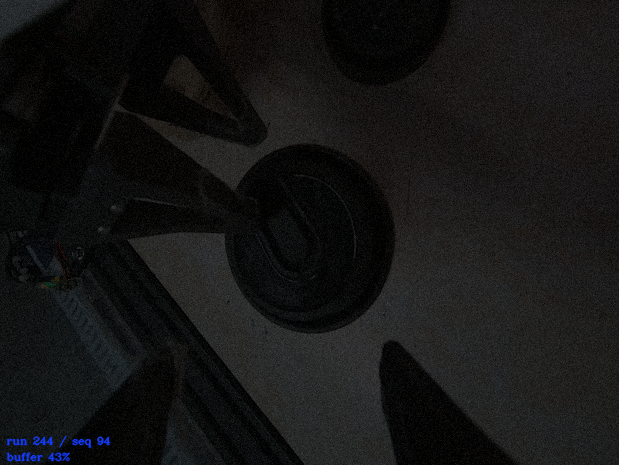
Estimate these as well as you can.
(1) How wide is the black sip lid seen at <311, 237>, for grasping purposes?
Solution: 6.3 cm
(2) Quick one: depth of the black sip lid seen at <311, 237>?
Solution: 13.7 cm
